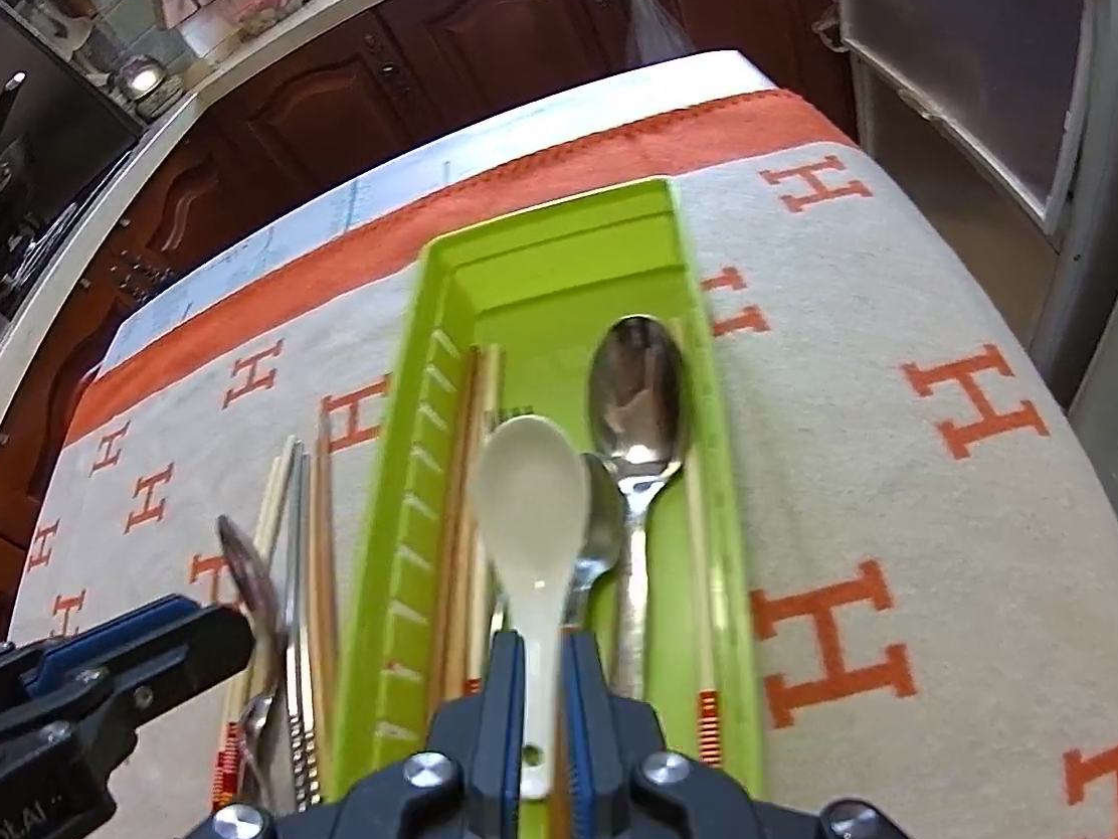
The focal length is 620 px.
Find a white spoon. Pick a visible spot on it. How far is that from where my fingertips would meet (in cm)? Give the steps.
Where the fingertips would meet: pixel (545, 658), depth ≈ 12.9 cm
White spoon: pixel (529, 492), depth ≈ 21.0 cm
Forward = object depth - fingertip depth = 21.0 - 12.9 = 8.1 cm
Right of the fingertips ≈ -0.5 cm
Down from the fingertips ≈ -3.6 cm
Distance = sqrt(forward^2 + right^2 + down^2) = sqrt(8.1^2 + (-0.5)^2 + (-3.6)^2) = 8.9 cm
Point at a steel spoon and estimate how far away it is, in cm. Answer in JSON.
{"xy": [635, 379], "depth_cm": 21.1}
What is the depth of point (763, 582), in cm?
18.6
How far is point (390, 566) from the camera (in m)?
0.200
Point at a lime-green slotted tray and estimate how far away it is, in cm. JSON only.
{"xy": [535, 284], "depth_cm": 28.2}
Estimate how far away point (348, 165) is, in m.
0.967
